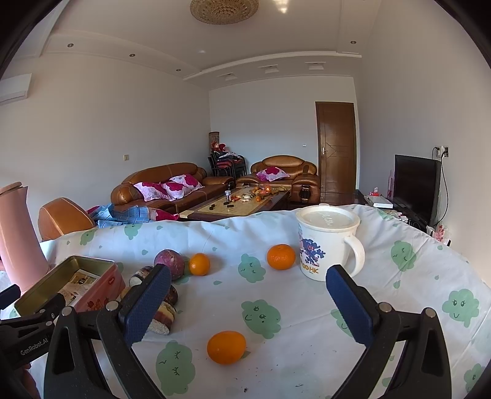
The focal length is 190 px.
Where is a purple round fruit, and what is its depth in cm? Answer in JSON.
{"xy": [169, 258], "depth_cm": 27.2}
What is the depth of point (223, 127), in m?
4.362
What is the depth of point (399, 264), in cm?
22.1
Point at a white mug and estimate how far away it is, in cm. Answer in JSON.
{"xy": [328, 229], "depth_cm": 22.6}
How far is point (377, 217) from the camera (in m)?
0.339
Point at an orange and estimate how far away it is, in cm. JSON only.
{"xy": [280, 257], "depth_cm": 30.0}
